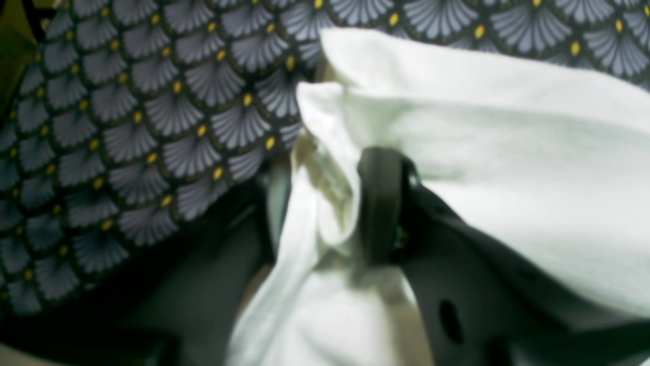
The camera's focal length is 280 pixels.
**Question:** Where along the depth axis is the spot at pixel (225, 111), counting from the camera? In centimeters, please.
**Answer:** 11.4 centimetres.

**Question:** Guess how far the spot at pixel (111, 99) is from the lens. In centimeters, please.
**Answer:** 12.3 centimetres.

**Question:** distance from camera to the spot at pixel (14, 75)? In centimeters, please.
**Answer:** 13.3 centimetres.

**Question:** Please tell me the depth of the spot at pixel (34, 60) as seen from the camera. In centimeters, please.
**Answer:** 13.3 centimetres.

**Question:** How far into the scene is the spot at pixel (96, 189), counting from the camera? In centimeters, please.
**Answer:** 11.7 centimetres.

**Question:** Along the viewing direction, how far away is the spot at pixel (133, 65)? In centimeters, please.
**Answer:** 12.3 centimetres.

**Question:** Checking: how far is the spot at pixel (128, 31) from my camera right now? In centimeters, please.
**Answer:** 12.6 centimetres.

